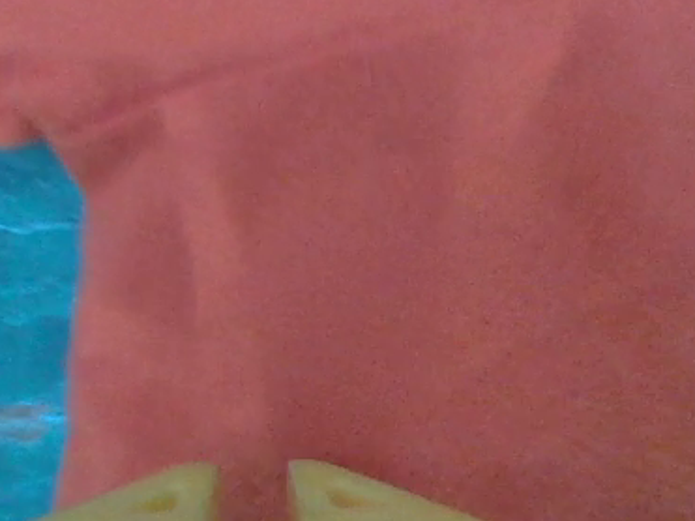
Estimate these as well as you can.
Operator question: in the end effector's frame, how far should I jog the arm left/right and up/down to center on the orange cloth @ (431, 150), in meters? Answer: Go 0.021 m right and 0.041 m up.
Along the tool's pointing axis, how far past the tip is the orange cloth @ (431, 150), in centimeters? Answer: 1.5 cm or so.
